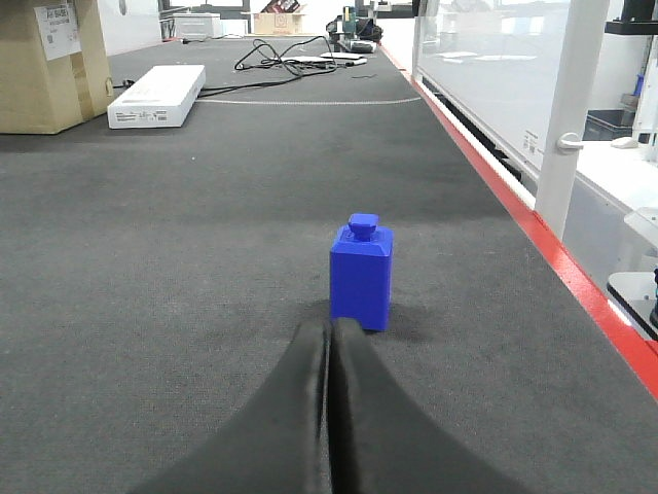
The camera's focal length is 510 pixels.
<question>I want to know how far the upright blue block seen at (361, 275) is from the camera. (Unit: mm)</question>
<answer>391</answer>
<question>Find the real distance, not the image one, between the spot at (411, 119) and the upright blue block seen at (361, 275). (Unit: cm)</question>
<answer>77.3</answer>
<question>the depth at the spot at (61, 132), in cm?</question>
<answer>100.7</answer>
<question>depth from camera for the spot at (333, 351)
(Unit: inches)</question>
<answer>4.4</answer>
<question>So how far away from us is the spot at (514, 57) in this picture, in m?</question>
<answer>0.764</answer>
